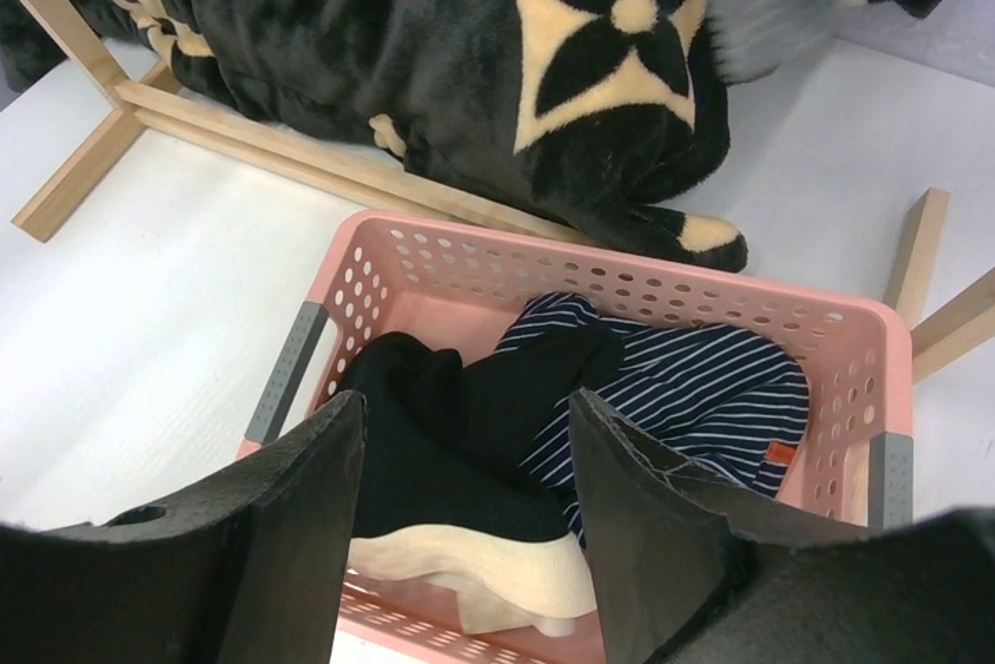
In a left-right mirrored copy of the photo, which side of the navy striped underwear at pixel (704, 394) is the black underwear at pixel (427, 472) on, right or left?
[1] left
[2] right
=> [2]
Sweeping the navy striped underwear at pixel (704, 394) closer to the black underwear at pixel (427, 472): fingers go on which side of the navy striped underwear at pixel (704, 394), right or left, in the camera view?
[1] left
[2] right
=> [2]
